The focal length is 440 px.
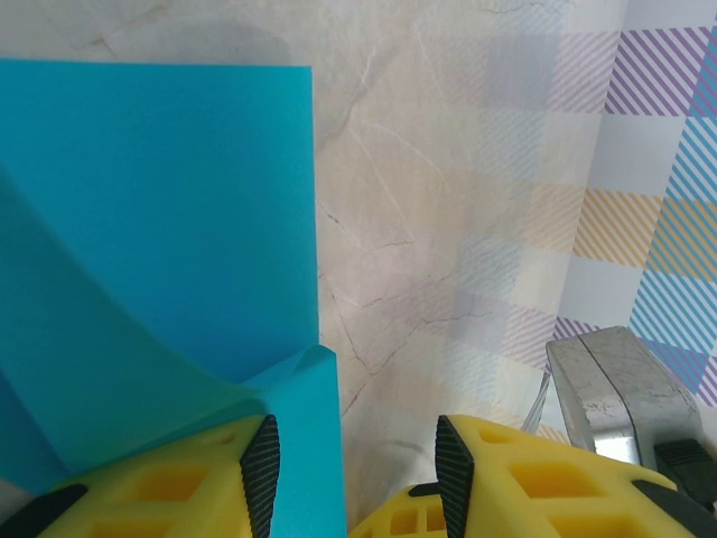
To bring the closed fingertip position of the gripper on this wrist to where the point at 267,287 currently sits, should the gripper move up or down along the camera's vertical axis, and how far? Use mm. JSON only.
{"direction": "up", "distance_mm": 32}

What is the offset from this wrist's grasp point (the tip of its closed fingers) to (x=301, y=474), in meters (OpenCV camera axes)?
(-0.013, 0.014, 0.012)

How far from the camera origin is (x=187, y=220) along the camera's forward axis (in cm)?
7.1

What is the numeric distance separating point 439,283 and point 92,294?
13.5cm

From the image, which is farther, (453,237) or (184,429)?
(453,237)

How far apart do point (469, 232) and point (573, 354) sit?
82 mm

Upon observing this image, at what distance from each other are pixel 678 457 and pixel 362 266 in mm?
83

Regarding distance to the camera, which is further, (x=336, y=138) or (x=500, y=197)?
(x=500, y=197)

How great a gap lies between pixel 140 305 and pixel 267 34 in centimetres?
5.1

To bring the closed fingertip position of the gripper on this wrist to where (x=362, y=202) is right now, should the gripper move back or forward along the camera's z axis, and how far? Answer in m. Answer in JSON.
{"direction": "forward", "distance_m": 0.022}

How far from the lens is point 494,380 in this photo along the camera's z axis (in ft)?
1.016

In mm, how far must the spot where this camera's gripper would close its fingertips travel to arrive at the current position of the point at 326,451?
23

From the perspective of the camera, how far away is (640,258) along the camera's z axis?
521mm

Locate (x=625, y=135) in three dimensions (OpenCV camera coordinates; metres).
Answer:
(0.313, -0.155, 0.497)

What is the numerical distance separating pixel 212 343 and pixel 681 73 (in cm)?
57.5

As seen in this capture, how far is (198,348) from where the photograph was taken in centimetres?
7.8

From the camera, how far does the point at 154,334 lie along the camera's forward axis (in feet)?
0.228

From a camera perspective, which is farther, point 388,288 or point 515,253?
point 515,253

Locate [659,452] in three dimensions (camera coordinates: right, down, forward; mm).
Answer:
(67, 39, 94)

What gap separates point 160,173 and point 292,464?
0.071 metres

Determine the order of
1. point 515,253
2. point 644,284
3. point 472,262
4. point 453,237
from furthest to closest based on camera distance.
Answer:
point 644,284 > point 515,253 > point 472,262 > point 453,237

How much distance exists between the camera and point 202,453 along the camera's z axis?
0.071 metres

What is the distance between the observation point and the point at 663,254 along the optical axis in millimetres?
508

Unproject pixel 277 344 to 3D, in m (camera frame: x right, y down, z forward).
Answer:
(-0.017, 0.016, 0.097)

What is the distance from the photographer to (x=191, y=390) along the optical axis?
0.254ft

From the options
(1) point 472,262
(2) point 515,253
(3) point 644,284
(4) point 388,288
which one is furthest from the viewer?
(3) point 644,284

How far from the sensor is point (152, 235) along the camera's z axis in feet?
0.217
